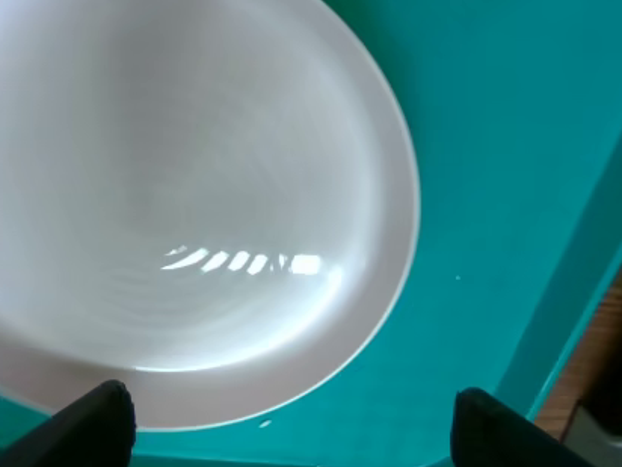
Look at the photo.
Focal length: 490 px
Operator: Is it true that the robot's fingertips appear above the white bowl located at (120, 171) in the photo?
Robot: No.
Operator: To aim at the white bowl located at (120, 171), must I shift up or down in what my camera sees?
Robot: Needs to go up.
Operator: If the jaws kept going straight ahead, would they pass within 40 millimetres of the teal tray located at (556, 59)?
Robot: No.
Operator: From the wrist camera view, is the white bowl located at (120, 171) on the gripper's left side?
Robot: Yes.
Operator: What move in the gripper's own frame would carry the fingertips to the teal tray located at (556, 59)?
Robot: Go 87 millimetres to the right, 53 millimetres up and 99 millimetres forward.
